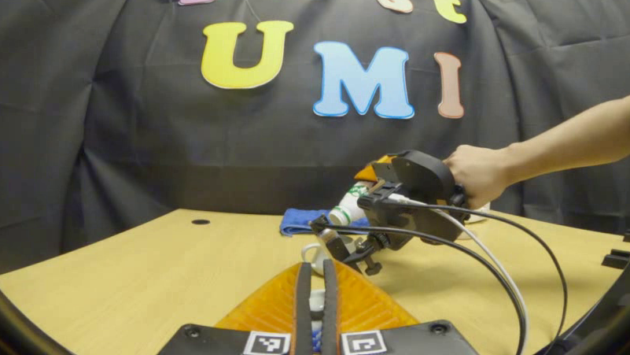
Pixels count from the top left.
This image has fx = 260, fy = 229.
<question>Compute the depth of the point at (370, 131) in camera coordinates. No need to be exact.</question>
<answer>89 cm.</answer>
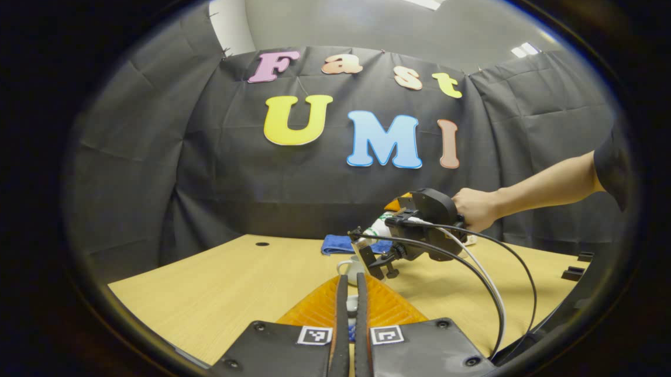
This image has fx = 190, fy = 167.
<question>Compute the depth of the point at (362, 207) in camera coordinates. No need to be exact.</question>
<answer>87 cm.</answer>
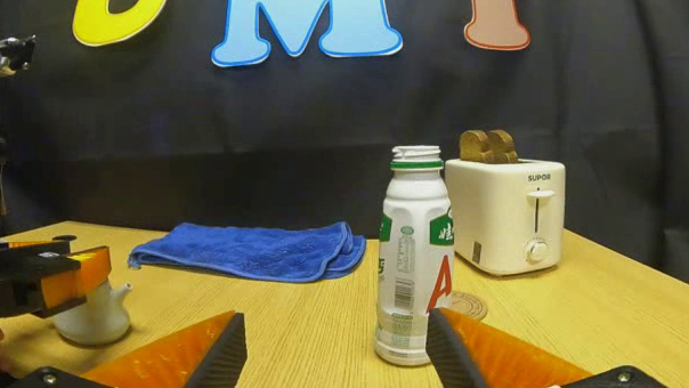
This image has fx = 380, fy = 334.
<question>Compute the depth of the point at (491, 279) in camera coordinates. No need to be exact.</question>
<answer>45 cm.</answer>
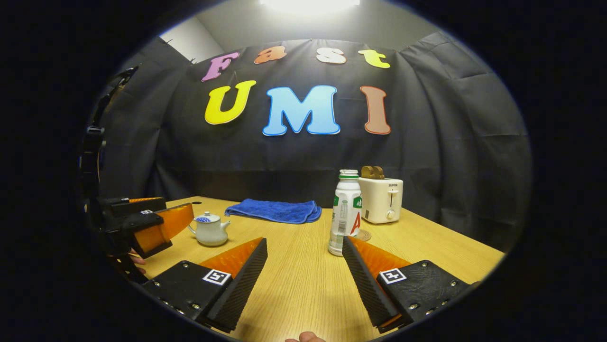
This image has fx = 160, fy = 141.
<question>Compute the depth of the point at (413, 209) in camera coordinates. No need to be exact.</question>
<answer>61 cm.</answer>
